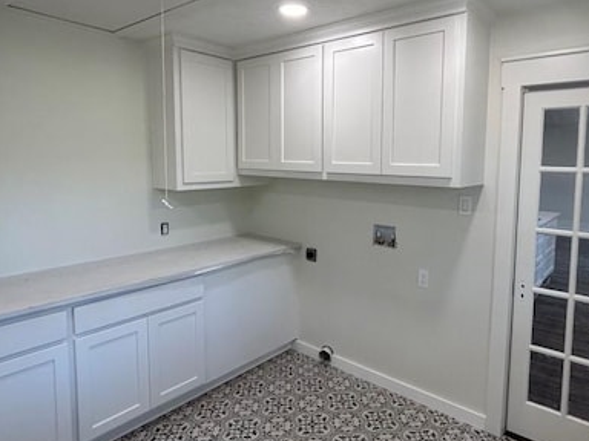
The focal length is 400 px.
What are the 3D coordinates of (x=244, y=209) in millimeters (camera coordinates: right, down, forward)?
(-439, -124, 3890)

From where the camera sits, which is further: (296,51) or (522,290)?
(296,51)

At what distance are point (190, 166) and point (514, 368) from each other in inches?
101

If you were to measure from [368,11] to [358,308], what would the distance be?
211 centimetres

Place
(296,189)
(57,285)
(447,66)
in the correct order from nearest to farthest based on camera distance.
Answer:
(447,66), (57,285), (296,189)

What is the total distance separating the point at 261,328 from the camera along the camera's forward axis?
3.35 meters

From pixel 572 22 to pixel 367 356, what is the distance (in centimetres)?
258

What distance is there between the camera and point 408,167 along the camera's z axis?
2.27m

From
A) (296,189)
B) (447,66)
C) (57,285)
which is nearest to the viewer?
(447,66)

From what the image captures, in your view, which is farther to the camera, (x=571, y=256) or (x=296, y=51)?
(x=296, y=51)

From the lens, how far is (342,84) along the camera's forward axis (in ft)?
8.35

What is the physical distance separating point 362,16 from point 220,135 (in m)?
1.45

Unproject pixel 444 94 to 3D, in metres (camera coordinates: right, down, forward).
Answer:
(0.82, -0.69, 2.08)

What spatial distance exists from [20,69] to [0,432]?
6.50ft

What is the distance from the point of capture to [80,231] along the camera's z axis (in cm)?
294

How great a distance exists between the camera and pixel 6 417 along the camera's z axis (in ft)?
7.17

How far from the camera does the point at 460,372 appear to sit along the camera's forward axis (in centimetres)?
260

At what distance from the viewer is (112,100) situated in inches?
118

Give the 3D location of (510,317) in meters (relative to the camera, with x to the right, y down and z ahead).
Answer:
(1.30, 0.58, 2.32)

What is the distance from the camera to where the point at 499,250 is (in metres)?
2.30

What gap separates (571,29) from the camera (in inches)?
75.1

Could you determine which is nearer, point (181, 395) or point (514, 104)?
point (514, 104)

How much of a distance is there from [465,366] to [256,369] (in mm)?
1636
